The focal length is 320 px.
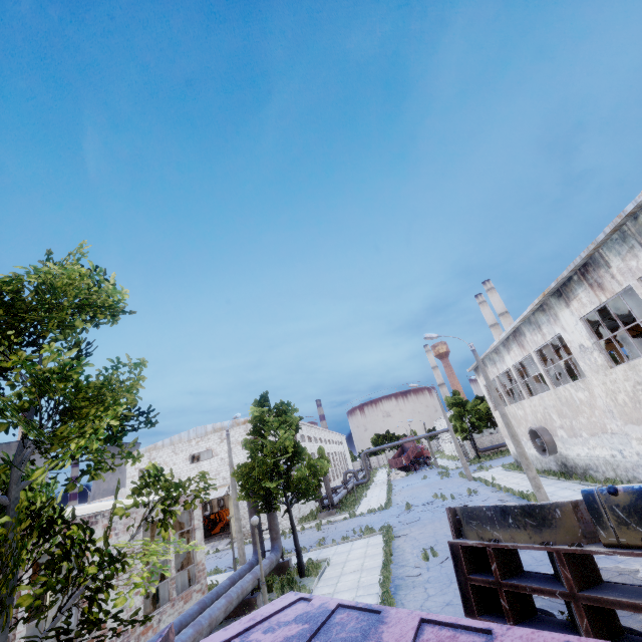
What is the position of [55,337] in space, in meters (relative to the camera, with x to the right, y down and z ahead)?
(-5.50, 0.34, 6.66)

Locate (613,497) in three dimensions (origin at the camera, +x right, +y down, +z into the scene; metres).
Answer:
(4.92, 2.96, 5.40)

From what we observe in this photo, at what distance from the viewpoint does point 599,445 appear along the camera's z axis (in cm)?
1744

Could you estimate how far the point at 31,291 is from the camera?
19.0 feet

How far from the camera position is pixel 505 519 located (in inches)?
272

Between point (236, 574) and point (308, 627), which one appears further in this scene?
point (236, 574)

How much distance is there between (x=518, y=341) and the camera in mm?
22703

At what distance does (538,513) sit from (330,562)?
1443 centimetres

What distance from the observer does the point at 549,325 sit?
18562 mm

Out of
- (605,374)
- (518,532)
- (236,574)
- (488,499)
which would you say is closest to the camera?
(518,532)

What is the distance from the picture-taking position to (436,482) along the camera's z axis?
36.5 metres

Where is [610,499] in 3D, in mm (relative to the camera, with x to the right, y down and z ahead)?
(4895, 3012, 5430)

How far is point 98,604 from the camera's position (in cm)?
444

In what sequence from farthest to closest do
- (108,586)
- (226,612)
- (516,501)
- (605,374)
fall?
(516,501), (605,374), (226,612), (108,586)

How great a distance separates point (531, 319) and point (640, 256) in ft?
28.9

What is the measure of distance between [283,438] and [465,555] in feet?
36.9

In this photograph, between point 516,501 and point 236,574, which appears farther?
point 516,501

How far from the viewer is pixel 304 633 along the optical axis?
3098 millimetres

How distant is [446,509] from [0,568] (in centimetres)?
858

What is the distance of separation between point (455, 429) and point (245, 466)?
3847cm

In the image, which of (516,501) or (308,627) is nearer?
(308,627)

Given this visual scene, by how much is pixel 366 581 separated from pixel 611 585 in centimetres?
1007

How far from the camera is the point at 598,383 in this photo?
52.6 ft
